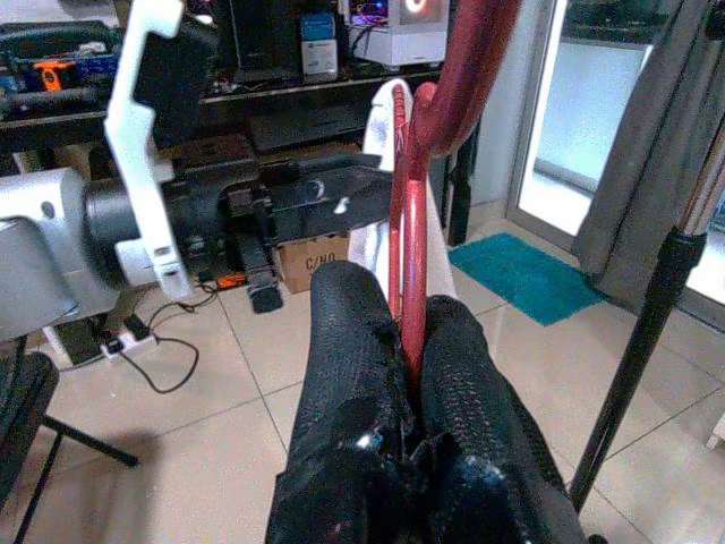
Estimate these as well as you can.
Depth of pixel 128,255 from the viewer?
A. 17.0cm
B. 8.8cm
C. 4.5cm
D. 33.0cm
A

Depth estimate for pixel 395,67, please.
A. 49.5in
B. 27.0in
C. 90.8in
A

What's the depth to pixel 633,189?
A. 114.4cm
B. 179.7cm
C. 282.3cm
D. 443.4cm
A

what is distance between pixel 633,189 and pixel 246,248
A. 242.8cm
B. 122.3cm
B

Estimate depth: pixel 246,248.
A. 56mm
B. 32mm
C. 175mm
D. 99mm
C

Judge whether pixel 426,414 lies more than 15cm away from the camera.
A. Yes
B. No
B

